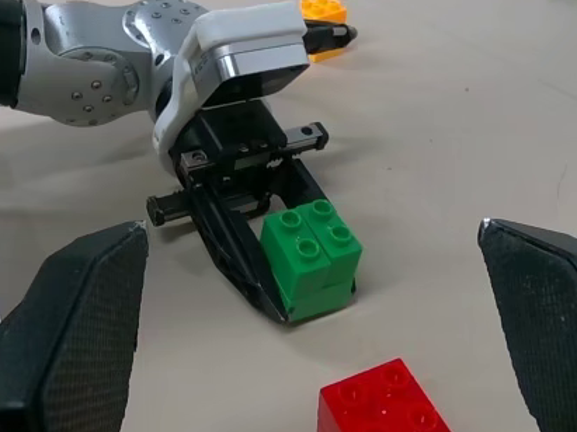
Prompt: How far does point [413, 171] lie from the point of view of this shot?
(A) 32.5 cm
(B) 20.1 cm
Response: (A) 32.5 cm

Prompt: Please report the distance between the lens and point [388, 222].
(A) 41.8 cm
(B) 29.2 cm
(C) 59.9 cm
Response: (B) 29.2 cm

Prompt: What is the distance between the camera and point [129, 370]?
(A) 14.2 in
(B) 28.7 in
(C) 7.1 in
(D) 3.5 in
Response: (D) 3.5 in

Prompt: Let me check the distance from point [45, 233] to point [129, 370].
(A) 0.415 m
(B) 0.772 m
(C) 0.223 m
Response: (C) 0.223 m

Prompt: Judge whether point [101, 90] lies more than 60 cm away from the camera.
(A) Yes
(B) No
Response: (B) No

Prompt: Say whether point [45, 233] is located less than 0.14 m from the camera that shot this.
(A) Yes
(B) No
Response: (B) No

